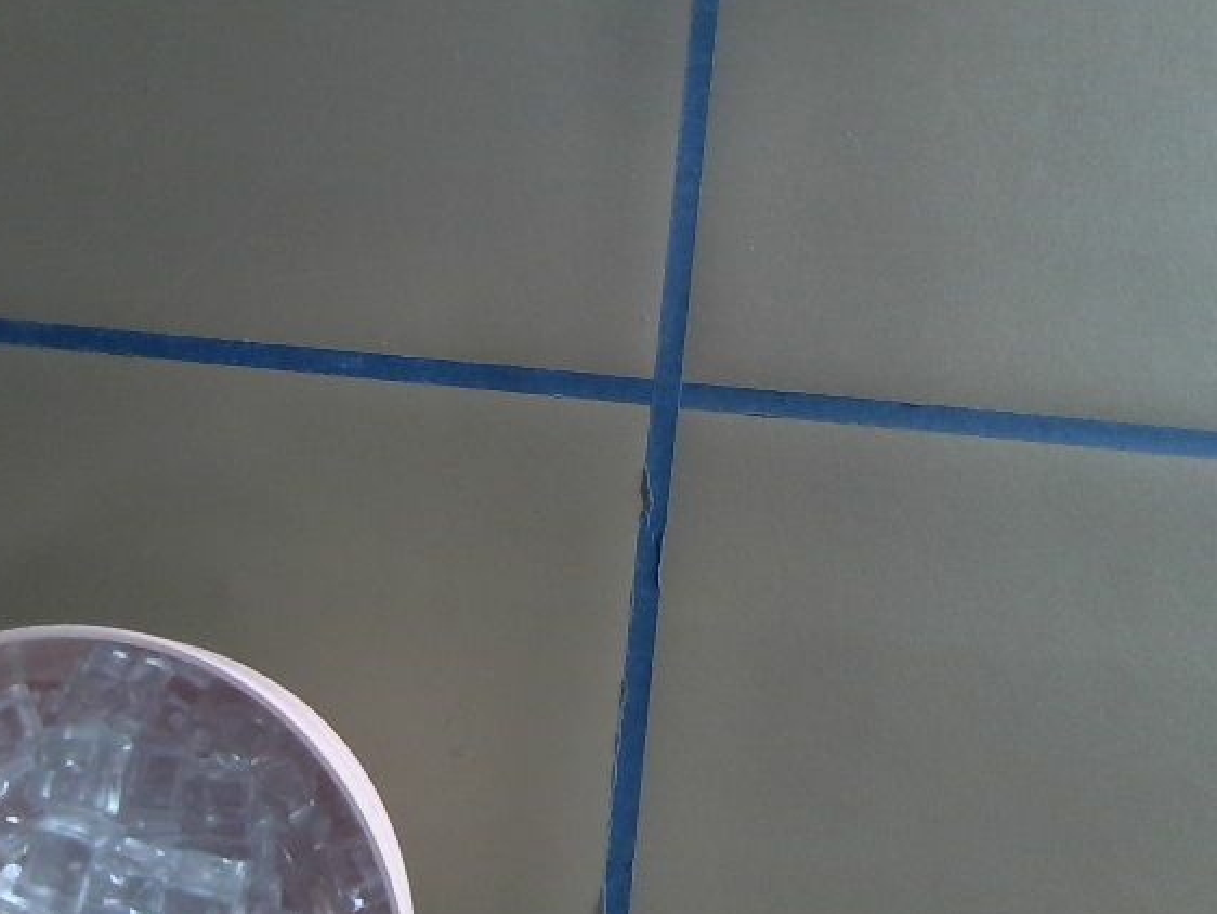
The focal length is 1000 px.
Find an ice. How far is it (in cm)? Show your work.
Pixel: (83, 759)
Endpoints: (36, 760), (124, 772)
Size in the image = √((124 − 36)² + (772 − 760)²) = 89 px
Real size ≈ 2.8 cm
Depth = focal length × real size / size in the image = 1000 × 2.8 / 89 = 31.5 cm
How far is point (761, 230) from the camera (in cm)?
38.3
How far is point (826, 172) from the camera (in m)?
0.383
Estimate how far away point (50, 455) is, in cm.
39.0
